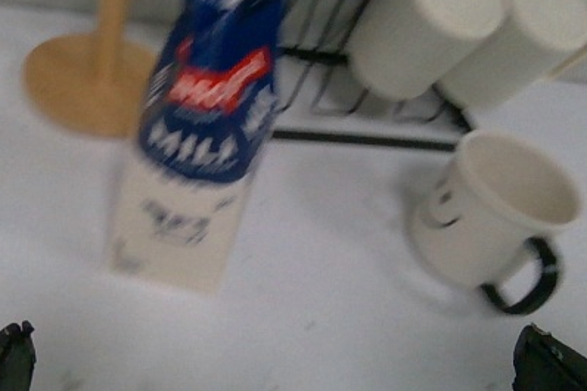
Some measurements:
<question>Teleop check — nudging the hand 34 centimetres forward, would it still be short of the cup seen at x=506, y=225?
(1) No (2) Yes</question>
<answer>(1)</answer>
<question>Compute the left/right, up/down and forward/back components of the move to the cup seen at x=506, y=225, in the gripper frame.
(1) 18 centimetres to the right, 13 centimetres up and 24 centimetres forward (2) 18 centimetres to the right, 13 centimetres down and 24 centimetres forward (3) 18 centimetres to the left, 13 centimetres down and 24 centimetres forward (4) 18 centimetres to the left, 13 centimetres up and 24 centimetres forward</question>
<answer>(2)</answer>
